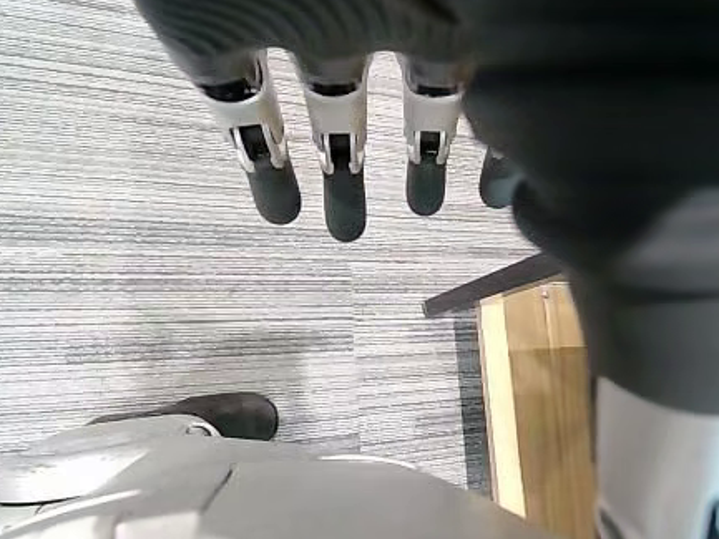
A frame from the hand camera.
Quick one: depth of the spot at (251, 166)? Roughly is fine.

16 cm

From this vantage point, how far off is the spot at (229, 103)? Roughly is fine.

13 cm

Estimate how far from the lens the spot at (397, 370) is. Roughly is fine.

60 cm

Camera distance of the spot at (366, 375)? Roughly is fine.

59 cm

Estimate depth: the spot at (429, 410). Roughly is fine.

61 cm

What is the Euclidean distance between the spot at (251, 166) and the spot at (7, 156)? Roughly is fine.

49 cm

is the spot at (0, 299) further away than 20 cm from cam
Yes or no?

yes

